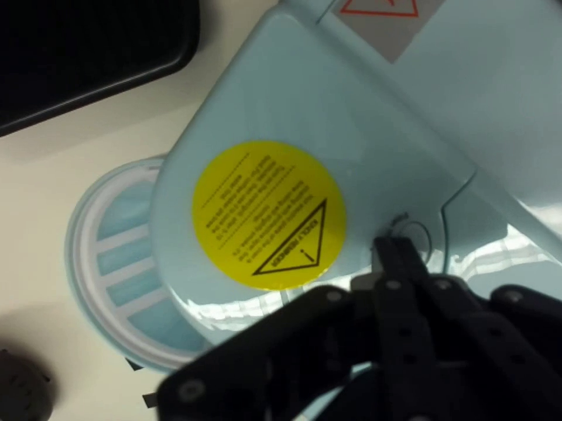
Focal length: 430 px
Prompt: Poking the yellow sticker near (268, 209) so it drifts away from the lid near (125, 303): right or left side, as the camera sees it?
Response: left

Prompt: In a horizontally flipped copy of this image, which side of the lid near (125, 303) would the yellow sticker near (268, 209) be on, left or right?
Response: left

